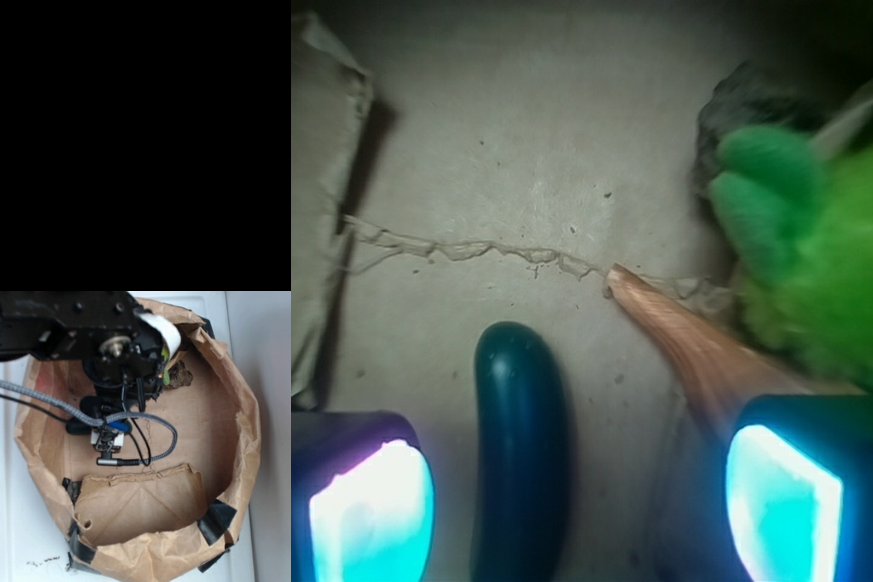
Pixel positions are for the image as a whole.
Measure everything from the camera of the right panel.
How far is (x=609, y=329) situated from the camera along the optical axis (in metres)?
0.114

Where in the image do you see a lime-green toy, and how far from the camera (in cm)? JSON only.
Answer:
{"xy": [841, 266], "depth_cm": 7.2}

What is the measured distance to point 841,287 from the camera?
73 mm

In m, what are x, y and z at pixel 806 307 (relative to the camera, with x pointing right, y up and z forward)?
(0.044, -0.003, 0.078)

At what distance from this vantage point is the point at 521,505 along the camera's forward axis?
0.093m

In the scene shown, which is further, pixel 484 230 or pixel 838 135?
pixel 484 230

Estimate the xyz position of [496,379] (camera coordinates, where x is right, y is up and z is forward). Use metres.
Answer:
(-0.020, -0.021, 0.095)

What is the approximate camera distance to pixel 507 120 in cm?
11.5

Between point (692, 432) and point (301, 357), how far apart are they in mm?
108

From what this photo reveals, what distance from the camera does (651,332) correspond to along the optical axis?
11.1 cm

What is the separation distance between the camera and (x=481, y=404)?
0.317 ft

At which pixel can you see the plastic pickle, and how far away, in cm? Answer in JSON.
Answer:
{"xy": [518, 448], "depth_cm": 9.3}

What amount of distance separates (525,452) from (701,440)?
5.0 cm

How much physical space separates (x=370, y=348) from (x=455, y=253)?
37 mm

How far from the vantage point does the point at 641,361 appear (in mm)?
113

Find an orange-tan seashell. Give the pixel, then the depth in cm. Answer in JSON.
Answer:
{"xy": [685, 340], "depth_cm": 10.3}

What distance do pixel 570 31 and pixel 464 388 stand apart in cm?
10.9

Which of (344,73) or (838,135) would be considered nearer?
(838,135)

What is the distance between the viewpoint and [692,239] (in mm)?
115
